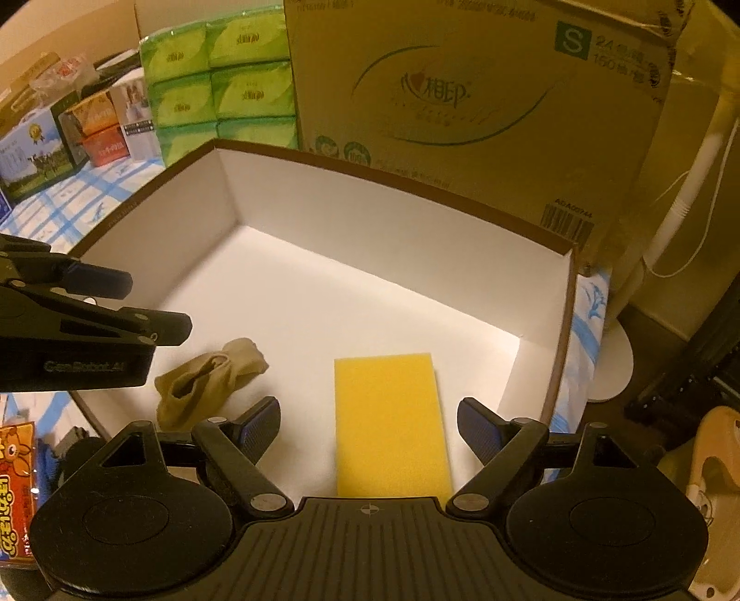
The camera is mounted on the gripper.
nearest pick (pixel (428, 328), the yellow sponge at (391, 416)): The yellow sponge at (391, 416).
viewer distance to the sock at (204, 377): 247 millimetres.
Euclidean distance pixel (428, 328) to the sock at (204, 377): 192 millimetres.
